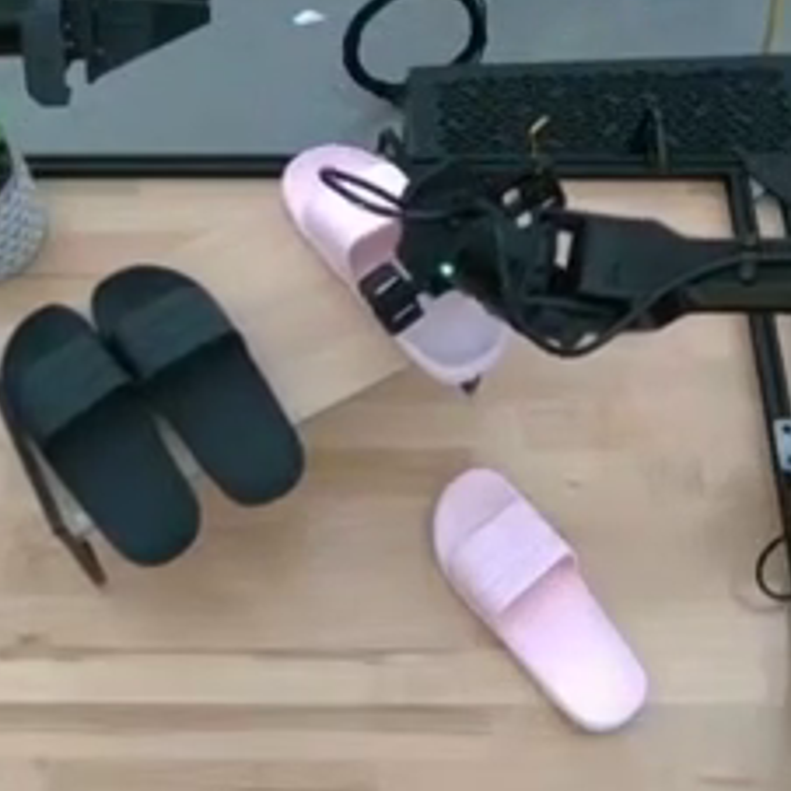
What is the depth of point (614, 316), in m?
0.735
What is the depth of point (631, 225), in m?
0.748
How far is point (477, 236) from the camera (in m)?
0.743
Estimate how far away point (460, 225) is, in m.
0.748
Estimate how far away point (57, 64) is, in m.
0.562
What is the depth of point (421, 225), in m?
0.777
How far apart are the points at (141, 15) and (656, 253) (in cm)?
36.3
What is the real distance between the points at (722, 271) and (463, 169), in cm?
20.8
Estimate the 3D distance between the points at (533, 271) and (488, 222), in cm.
5.4
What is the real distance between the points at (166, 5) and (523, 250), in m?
0.293
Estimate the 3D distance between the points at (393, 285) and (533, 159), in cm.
15.0
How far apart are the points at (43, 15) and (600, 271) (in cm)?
39.2
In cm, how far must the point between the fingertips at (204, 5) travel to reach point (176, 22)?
3.3
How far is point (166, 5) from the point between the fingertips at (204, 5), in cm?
3.8
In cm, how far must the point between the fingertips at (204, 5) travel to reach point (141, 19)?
4.9
